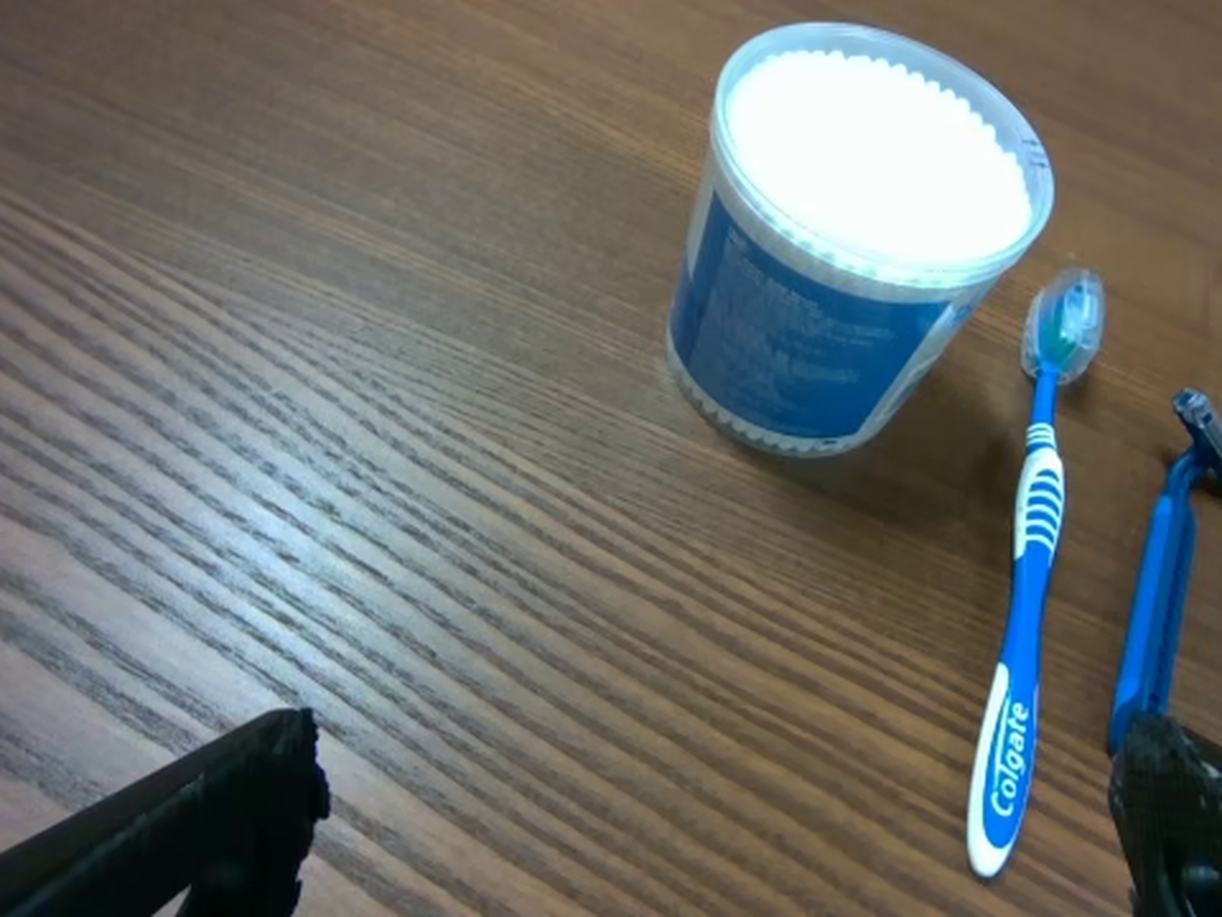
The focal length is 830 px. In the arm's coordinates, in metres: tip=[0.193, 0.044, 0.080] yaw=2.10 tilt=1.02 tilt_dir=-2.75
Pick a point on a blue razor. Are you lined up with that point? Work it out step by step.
Blue razor: pixel (1215, 457)
Spot straight below the gripper: (617, 848)
Error right in the picture: about 0.177 m
Error up in the picture: about 0.115 m
Picture right, in the arm's axes = (cos(yaw), sin(yaw)) = (cos(2.10), sin(2.10)) = (-0.505, 0.863)
Picture up, in the arm's axes = (-sin(yaw), cos(yaw)) = (-0.863, -0.505)
Move = error right * picture right + error up * picture up = 0.177 * (-0.505, 0.863) + 0.115 * (-0.863, -0.505) = (-0.189, 0.095) m
Target = tip + move = (0.193, 0.044) + (-0.189, 0.095) = (0.004, 0.139) m
Length of the move = sqrt((-0.189)^2 + 0.095^2) = 0.212 m
Lined up (within 0.02 m)? 0.212 >= 0.02, so no
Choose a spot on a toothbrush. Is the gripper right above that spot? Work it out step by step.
Toothbrush: pixel (1067, 306)
Spot straight below the gripper: (617, 848)
Error right in the picture: about 0.131 m
Error up in the picture: about 0.160 m
Picture right, in the arm's axes = (cos(yaw), sin(yaw)) = (cos(2.10), sin(2.10)) = (-0.505, 0.863)
Picture up, in the arm's axes = (-sin(yaw), cos(yaw)) = (-0.863, -0.505)
Move = error right * picture right + error up * picture up = 0.131 * (-0.505, 0.863) + 0.160 * (-0.863, -0.505) = (-0.204, 0.032) m
Target = tip + move = (0.193, 0.044) + (-0.204, 0.032) = (-0.011, 0.076) m
Length of the move = sqrt((-0.204)^2 + 0.032^2) = 0.206 m
Lined up (within 0.02 m)? 0.206 >= 0.02, so no
